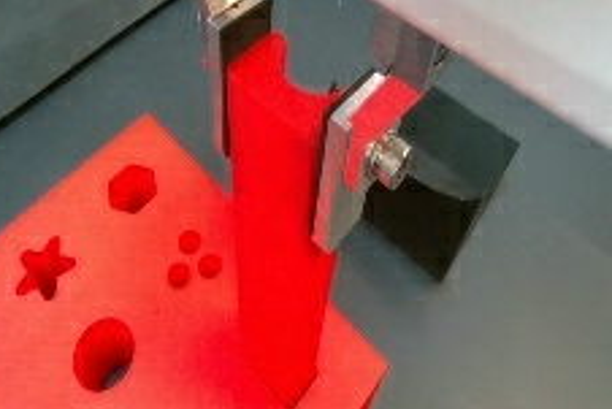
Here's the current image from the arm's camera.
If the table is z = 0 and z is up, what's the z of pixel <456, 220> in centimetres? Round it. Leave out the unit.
5
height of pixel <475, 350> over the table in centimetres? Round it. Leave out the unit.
0
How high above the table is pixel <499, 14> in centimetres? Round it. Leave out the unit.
23
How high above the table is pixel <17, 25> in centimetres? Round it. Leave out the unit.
4
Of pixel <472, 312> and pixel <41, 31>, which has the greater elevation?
pixel <41, 31>
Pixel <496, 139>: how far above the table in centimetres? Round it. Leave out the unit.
3
